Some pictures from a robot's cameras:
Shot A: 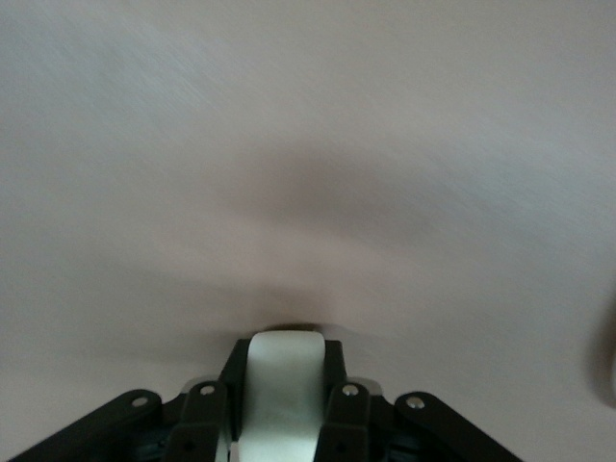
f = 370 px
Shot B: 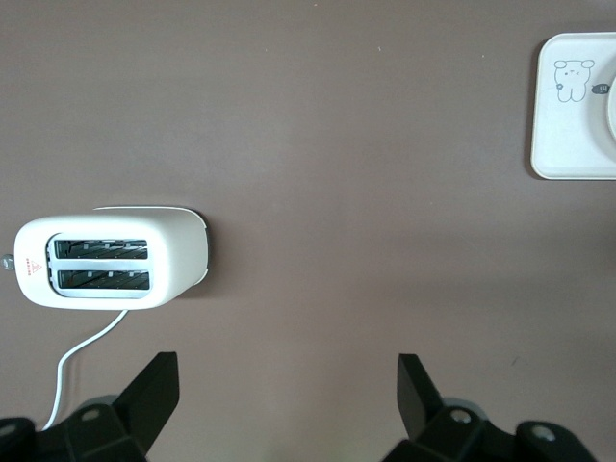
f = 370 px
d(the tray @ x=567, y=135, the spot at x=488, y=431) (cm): 64
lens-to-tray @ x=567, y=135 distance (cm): 59
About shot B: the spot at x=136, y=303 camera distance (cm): 50
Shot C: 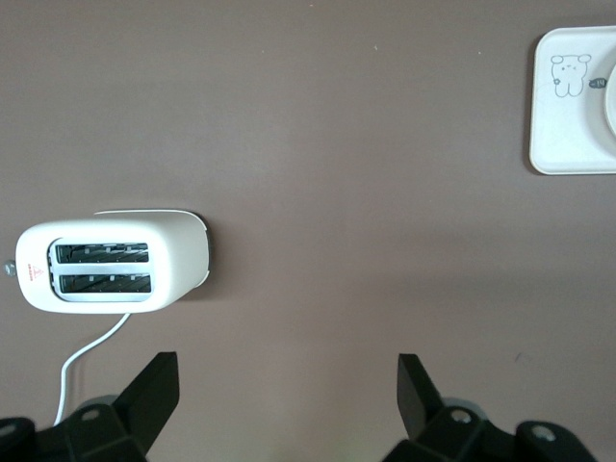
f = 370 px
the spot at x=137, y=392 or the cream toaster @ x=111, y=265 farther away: cream toaster @ x=111, y=265
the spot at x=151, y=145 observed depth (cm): 63
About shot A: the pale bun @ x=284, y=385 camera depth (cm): 13
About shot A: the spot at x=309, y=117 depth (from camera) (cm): 14
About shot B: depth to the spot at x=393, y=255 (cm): 63
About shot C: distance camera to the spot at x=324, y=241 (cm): 63
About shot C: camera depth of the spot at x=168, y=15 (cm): 60
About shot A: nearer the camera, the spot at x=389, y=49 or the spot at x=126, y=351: spot at x=389, y=49
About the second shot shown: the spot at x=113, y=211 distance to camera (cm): 58
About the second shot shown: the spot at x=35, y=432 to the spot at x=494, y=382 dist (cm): 71
